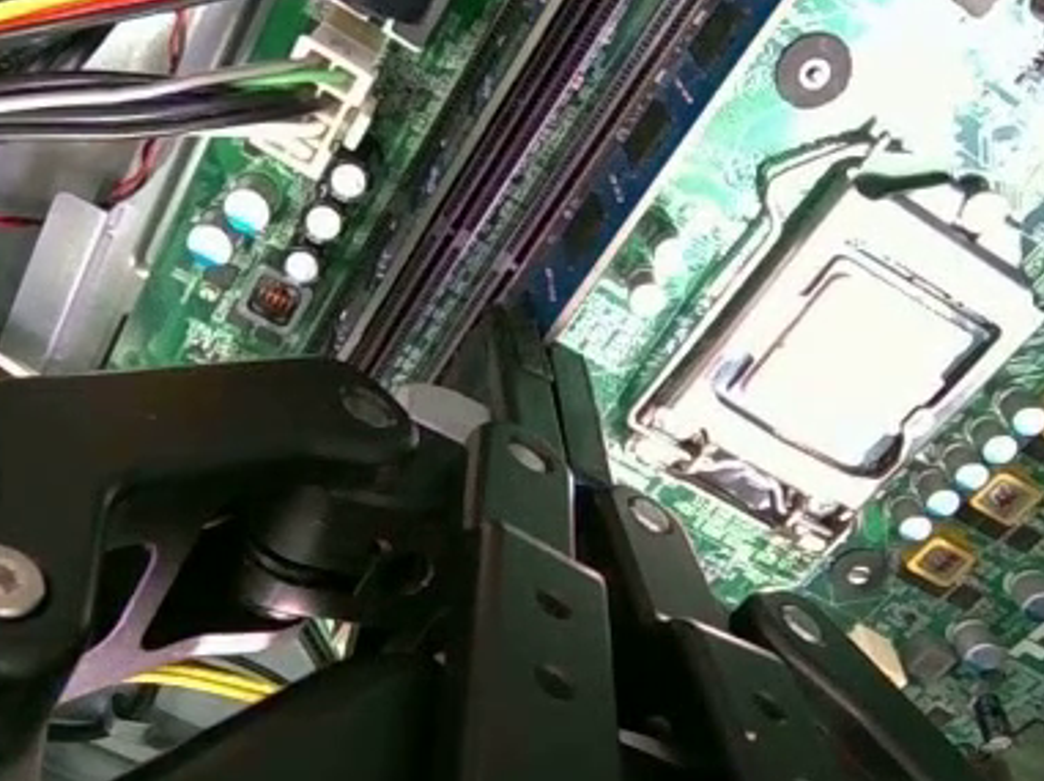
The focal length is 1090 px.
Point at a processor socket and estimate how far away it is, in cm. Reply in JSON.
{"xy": [864, 324], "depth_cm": 19.2}
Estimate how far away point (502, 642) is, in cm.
8.7
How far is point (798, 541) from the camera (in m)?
0.221
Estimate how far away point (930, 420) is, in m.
0.201
